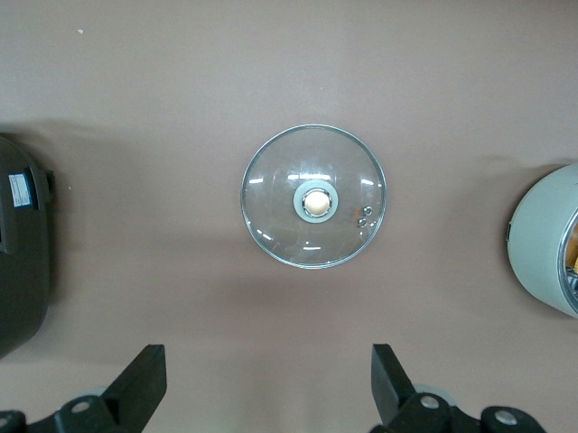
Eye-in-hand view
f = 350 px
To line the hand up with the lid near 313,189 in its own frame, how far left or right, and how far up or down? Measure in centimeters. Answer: Move 4.4 cm to the right and 7.6 cm up.
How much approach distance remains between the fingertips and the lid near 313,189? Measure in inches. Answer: About 15.6 in.
